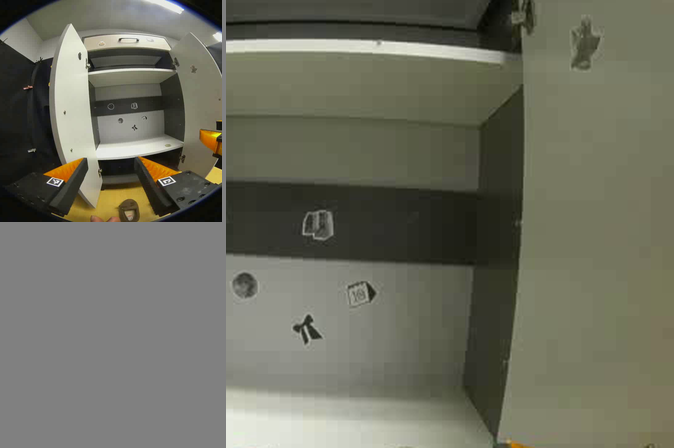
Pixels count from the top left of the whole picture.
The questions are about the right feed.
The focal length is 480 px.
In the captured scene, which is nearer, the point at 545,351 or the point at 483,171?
the point at 545,351

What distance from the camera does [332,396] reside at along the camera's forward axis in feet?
1.883

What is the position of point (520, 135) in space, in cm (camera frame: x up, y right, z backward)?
(10.6, 7.7, -48.2)

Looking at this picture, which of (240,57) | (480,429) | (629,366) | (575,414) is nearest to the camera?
(629,366)

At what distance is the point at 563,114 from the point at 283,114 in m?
0.432

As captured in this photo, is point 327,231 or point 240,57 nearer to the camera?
point 240,57

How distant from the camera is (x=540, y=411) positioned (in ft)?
1.085

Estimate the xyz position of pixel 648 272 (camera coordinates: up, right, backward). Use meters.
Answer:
(-0.027, 0.105, -0.226)

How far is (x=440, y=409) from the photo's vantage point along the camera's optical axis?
56.3 cm

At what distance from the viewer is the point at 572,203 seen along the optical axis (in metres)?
0.326

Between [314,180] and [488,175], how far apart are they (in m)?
0.252

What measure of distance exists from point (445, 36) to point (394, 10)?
10.7cm

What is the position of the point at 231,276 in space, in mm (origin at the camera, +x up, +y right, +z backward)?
(-87, -323, -628)

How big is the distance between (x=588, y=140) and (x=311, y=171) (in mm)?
461

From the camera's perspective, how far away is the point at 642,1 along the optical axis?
0.726ft

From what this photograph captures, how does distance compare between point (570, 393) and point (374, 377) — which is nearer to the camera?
point (570, 393)

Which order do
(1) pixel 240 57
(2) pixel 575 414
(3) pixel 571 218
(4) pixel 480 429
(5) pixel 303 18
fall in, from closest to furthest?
1. (2) pixel 575 414
2. (3) pixel 571 218
3. (1) pixel 240 57
4. (4) pixel 480 429
5. (5) pixel 303 18

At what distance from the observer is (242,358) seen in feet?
2.046

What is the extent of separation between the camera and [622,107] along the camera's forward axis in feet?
0.844

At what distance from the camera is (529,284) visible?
0.393 meters

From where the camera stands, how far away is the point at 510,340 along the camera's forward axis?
0.458 meters

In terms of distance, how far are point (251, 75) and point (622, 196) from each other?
0.401m

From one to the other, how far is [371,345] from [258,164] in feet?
1.157
